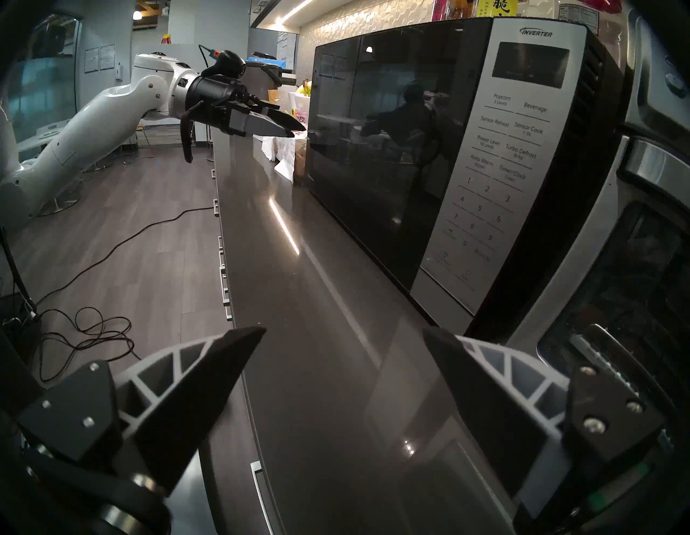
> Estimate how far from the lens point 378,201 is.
The camera sees point 378,201 at a depth of 359 millimetres.
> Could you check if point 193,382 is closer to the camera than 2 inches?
no
